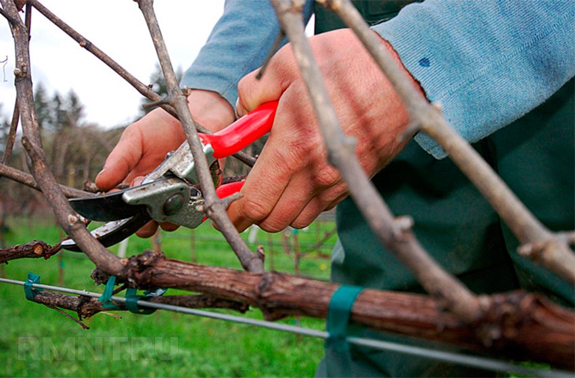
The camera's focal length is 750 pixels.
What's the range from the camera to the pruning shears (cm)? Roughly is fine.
About 43 cm

